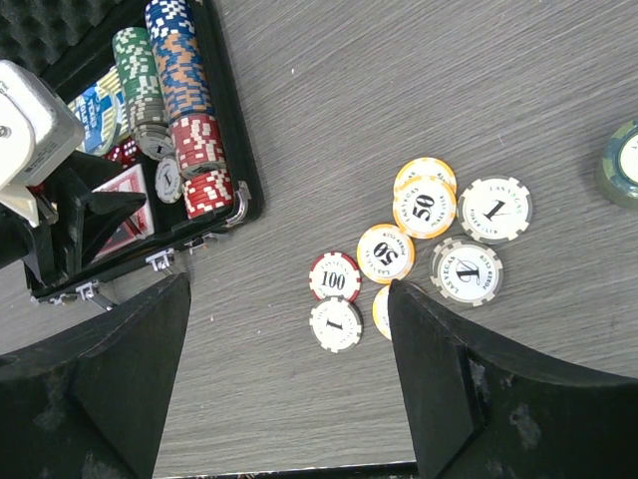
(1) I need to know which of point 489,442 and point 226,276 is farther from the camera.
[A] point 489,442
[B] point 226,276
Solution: B
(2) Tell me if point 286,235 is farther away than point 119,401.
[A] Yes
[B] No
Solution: A
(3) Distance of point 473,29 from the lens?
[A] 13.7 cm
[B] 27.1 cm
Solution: B
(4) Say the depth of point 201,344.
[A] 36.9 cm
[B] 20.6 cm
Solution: A
